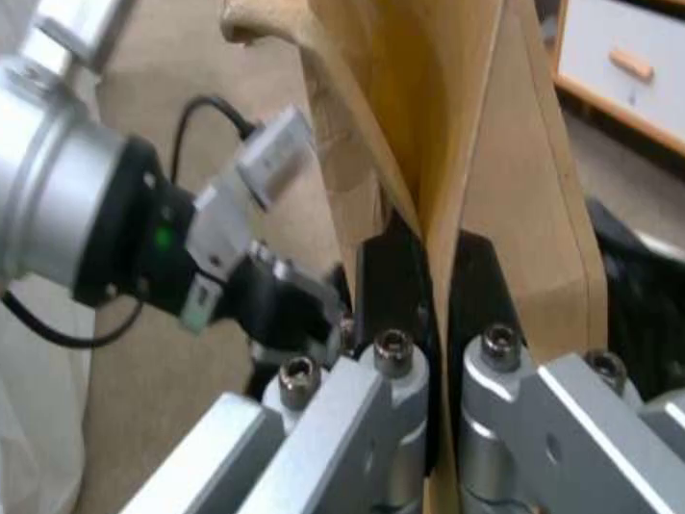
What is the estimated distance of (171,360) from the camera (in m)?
0.87

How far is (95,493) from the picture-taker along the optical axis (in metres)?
0.70

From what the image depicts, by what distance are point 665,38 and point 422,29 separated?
1.14 m

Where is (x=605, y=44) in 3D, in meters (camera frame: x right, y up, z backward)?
(0.670, 0.405, -1.124)

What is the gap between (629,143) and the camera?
1.30 metres

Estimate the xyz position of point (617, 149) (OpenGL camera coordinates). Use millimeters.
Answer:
(796, 233, -1287)

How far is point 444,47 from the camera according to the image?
12.7 centimetres

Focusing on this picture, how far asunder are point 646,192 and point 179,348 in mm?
1128

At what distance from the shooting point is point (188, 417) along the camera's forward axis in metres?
0.78

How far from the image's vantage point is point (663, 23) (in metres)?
0.98

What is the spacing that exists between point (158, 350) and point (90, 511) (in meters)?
0.24

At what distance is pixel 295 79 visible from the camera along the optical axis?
176.5 centimetres

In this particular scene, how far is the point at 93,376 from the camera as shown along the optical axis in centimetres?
85.0

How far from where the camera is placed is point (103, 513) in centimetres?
68.2

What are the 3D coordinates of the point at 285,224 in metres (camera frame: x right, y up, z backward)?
(-0.134, 0.059, -1.138)
